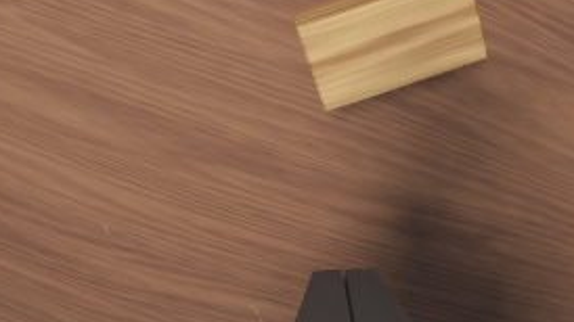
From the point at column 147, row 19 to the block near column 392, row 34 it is 9.9 cm.
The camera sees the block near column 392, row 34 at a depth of 19.4 cm.
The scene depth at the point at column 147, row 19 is 21.7 cm.
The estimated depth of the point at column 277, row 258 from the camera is 27.3 cm.
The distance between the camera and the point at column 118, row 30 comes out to 21.8 cm.
